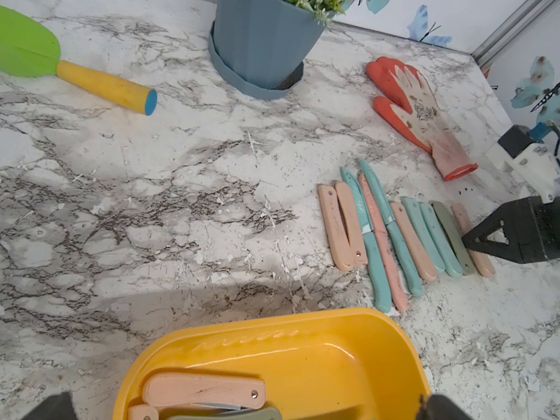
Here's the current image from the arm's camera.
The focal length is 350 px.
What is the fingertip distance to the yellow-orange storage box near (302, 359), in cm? 25.0
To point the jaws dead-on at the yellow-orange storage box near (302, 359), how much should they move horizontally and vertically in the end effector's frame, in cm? right 5.8 / down 17.4
